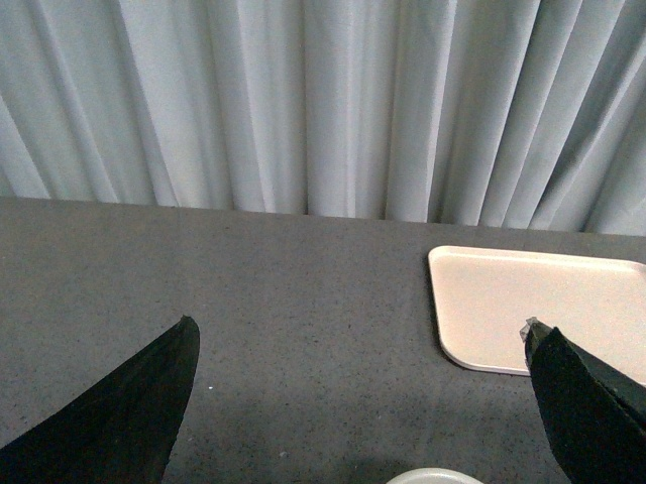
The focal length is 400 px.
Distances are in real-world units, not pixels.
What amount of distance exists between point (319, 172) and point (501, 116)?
27.2 centimetres

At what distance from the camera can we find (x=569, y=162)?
579 millimetres

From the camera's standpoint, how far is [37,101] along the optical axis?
633mm

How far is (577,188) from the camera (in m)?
0.62

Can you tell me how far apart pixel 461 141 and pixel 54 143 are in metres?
0.67

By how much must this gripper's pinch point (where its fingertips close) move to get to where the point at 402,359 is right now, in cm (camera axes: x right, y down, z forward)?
(7.2, 9.1, 30.5)

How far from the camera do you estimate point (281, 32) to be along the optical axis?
55.4cm

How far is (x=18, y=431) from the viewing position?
33.4 cm

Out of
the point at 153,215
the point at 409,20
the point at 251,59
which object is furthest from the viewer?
the point at 153,215

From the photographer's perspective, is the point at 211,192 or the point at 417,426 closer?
the point at 417,426

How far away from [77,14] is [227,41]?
217 millimetres

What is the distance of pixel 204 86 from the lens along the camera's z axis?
1.994 feet

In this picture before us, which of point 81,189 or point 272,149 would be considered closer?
point 272,149

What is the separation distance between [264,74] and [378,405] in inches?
18.42

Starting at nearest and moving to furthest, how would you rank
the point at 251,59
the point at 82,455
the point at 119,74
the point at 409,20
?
the point at 82,455
the point at 409,20
the point at 251,59
the point at 119,74

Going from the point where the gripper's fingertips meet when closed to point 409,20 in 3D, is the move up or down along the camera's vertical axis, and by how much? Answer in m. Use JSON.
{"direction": "up", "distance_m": 0.310}

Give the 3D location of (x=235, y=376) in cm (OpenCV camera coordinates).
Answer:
(-8.3, 12.3, 38.4)

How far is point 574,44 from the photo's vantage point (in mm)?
479

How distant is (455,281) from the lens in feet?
1.71

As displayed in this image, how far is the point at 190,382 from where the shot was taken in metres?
0.10

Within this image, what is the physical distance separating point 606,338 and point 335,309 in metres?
0.30

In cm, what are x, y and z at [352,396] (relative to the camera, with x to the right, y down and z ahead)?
(2.8, 13.6, 36.6)

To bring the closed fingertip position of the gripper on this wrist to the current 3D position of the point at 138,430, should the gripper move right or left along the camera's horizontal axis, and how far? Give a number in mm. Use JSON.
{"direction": "left", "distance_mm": 43}

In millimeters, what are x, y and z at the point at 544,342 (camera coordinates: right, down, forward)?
(50, 21, 91)

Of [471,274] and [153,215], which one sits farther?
[153,215]

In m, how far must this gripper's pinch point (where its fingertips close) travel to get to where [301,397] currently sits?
0.29

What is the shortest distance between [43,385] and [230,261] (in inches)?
10.09
